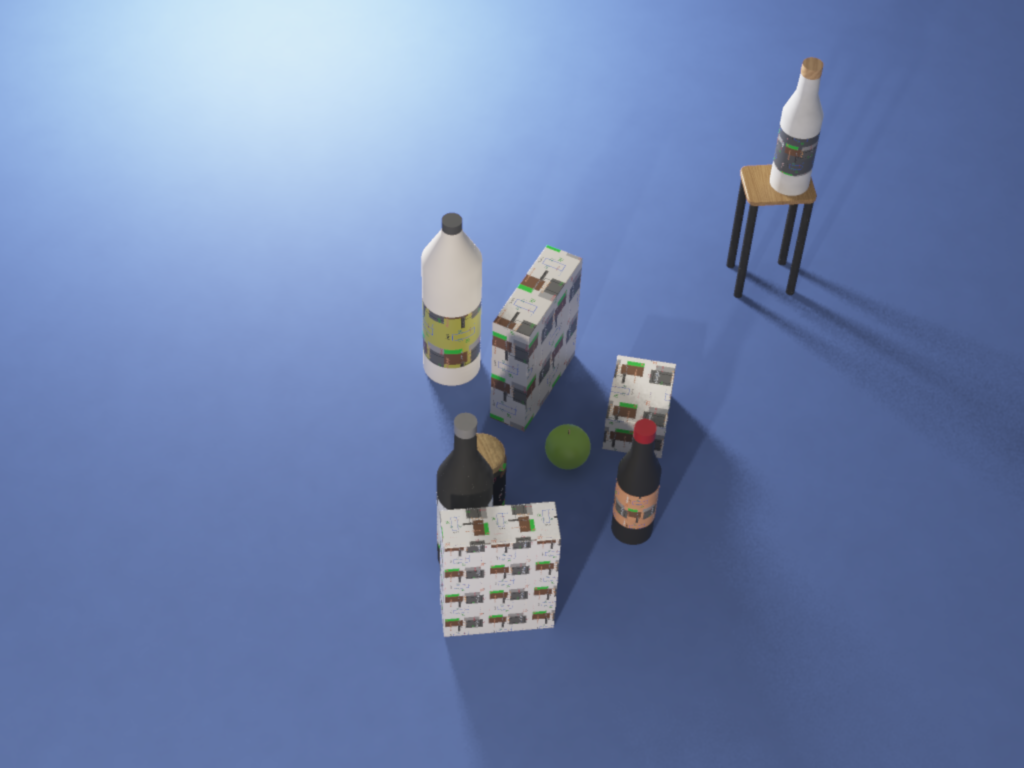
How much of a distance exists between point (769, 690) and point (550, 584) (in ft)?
1.083

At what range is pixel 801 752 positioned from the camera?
2335mm

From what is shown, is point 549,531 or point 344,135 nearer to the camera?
point 549,531

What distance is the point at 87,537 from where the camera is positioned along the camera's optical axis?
252.4 centimetres

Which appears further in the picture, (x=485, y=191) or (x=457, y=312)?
(x=485, y=191)

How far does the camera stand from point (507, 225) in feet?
9.674

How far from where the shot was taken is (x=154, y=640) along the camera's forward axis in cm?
241.8

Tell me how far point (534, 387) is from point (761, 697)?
56.6cm

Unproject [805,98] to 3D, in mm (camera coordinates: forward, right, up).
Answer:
(2577, 424, 413)

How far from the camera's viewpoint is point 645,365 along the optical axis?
266.2cm

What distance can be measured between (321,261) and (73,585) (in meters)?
0.699

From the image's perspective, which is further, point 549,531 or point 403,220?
point 403,220

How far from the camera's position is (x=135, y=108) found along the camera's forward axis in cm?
311.0

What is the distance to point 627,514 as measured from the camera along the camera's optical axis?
248.9 centimetres

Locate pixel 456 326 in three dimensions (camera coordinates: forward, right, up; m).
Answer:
(2.621, -0.082, 0.085)

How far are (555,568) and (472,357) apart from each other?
46.9cm

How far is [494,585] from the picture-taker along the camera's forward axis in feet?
7.714

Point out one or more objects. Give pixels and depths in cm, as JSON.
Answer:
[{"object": "box", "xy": [638, 400], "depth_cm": 261.8}]
